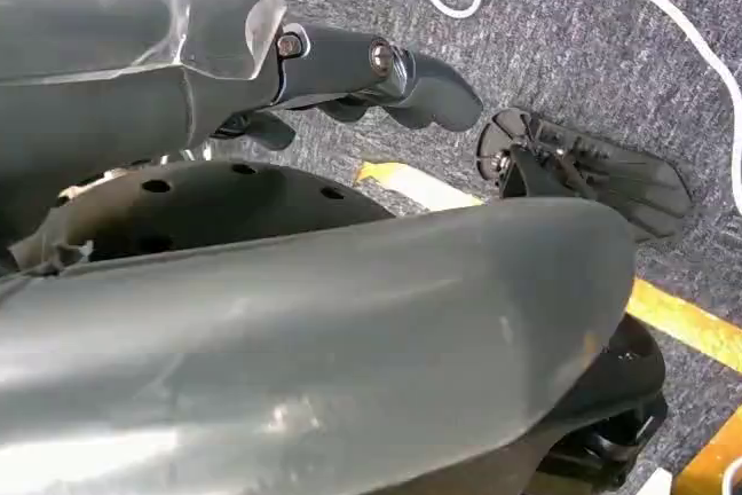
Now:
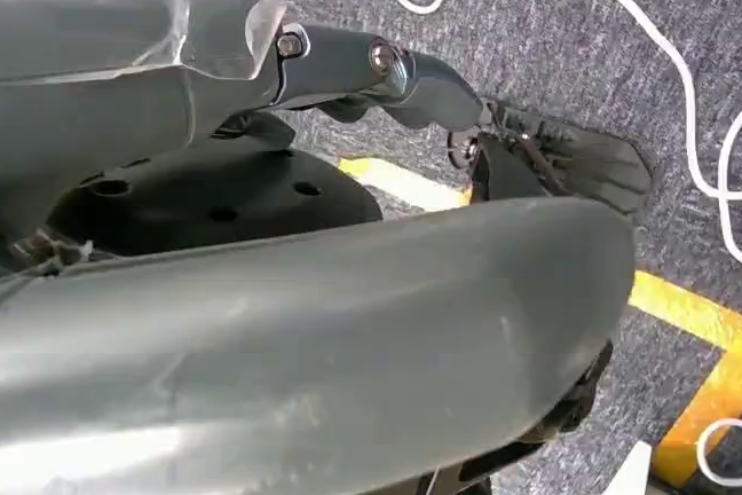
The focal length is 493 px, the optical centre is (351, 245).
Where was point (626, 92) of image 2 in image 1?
[670, 110]
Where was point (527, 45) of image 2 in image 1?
[566, 56]
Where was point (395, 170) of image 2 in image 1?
[419, 176]
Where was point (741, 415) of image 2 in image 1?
out of view
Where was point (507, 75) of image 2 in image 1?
[543, 85]
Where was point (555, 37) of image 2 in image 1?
[597, 49]
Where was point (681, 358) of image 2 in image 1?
[710, 387]
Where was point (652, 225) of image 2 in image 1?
[687, 249]
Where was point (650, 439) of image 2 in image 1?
[672, 467]
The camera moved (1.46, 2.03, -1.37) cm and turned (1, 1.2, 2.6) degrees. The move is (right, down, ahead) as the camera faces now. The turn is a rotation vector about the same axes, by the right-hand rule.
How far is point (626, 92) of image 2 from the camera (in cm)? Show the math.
In image 1: (670, 110)
Lens distortion: small
With the camera's turn undone = (670, 110) rotated by (-1, -1.2, -2.6) degrees = (648, 107)
Disparity in x = 648 - 626 = 22 px
Pixels from centre = 648 - 351 = 297 px
Depth = (focal length * move right - pixels from centre * move ahead) / disparity = (493 * 1.46 - 297 * (-1.37)) / 22 = (719.78 - (-406.89)) / 22 = 1126.67 / 22 = 51.2 cm
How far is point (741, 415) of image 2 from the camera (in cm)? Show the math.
In image 1: out of view, so can't triangulate
Estimated depth: about 55.0 cm
